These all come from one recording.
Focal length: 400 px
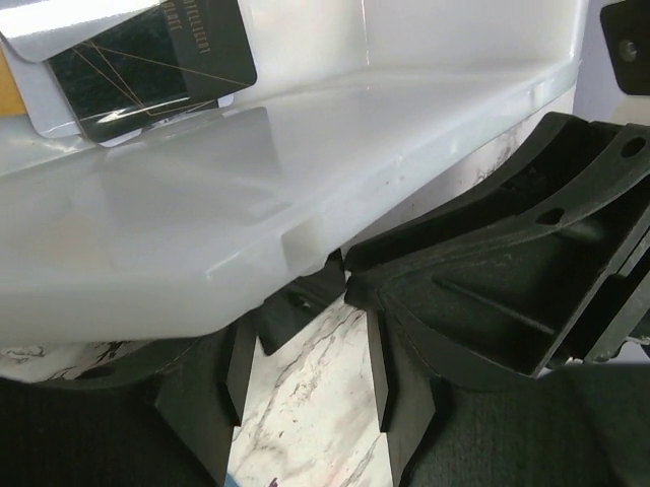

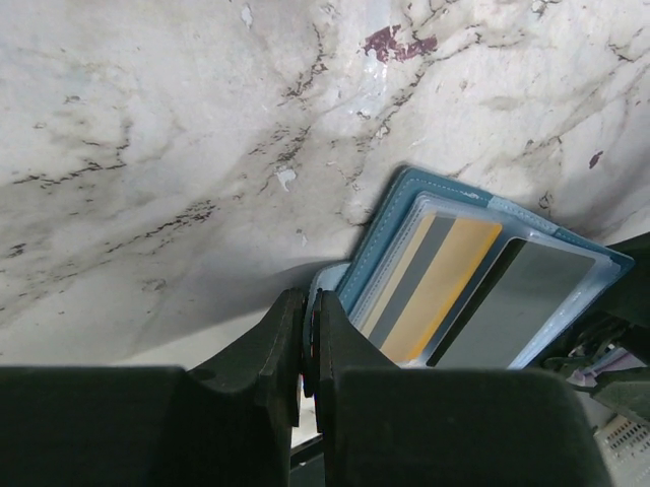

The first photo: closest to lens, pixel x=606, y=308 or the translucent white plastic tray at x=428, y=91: translucent white plastic tray at x=428, y=91
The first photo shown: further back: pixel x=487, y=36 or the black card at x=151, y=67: pixel x=487, y=36
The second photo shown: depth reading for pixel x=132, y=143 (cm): 9.6
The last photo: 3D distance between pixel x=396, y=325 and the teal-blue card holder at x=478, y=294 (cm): 4.6
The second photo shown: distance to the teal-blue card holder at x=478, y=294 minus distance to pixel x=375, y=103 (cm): 7.3
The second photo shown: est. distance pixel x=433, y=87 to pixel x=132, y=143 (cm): 9.2
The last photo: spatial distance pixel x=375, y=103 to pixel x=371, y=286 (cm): 7.1
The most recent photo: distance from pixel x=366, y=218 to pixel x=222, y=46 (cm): 7.7
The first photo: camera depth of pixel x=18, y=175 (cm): 8.9
